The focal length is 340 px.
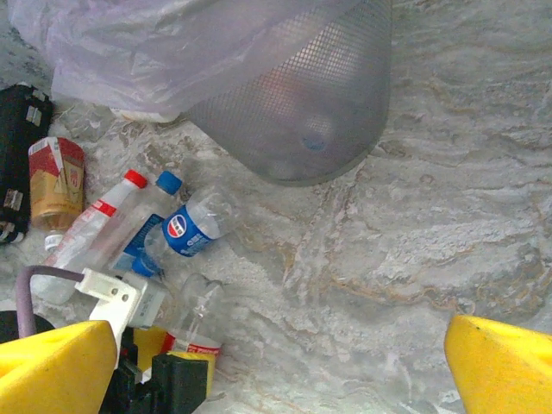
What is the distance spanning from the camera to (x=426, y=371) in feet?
1.018

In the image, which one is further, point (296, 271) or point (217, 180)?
point (217, 180)

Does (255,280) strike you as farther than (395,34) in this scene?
No

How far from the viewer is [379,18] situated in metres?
0.256

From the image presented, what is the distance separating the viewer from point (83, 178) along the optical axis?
548 mm

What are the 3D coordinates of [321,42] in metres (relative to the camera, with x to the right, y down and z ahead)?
(0.030, -0.112, 0.229)

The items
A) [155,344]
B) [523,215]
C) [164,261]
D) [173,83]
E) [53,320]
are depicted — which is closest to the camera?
[173,83]

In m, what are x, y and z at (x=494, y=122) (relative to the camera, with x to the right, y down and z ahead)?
(0.238, -0.093, 0.366)

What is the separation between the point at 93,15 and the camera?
6.84 inches

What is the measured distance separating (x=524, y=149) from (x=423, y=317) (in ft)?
0.670

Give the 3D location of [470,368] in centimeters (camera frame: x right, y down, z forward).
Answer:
(4.8, 4.0, 8.3)

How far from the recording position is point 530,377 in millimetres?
64

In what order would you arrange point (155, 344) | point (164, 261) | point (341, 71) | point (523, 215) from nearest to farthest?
point (341, 71), point (523, 215), point (155, 344), point (164, 261)

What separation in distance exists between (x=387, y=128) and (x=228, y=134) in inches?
8.11

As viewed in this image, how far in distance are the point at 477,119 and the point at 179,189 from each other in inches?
15.23

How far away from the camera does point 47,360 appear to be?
6.9 cm

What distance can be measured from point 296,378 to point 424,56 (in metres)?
0.411

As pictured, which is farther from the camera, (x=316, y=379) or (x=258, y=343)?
(x=258, y=343)

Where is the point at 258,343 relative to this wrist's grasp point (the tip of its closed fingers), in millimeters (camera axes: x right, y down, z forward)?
(-22, 116, 278)

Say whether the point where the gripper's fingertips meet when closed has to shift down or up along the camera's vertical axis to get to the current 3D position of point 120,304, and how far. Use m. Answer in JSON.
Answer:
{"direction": "down", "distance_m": 0.046}

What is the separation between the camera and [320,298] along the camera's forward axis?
1.199ft

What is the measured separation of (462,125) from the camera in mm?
376

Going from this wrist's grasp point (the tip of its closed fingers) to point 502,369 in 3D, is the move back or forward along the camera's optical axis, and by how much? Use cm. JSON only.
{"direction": "back", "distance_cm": 2.1}

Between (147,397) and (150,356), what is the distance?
9.3cm

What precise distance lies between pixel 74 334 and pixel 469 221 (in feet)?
1.175

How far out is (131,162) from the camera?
1.762ft

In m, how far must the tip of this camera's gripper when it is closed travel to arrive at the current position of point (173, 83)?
0.153
